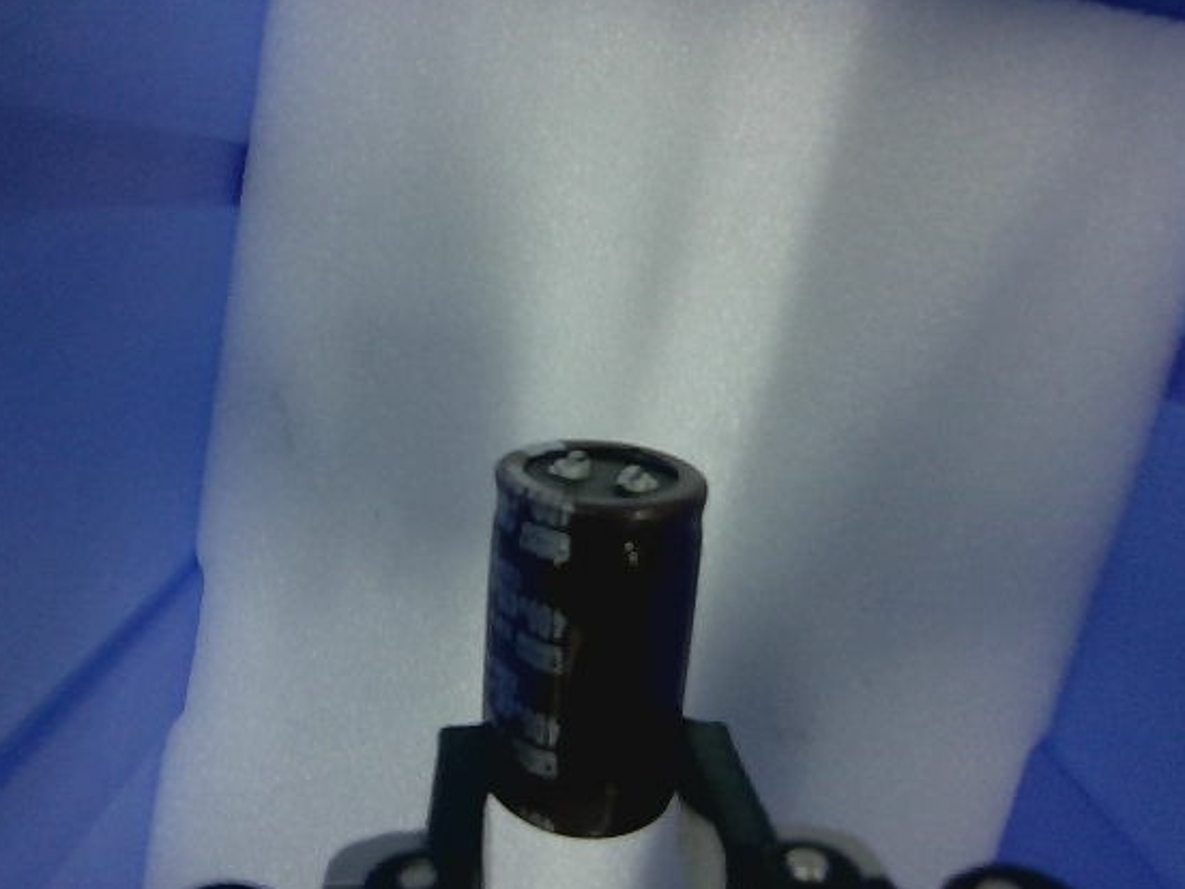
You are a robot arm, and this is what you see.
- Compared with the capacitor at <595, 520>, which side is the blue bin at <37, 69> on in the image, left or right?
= left
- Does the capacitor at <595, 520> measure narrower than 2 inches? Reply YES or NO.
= YES
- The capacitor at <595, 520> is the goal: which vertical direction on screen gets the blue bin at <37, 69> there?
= down
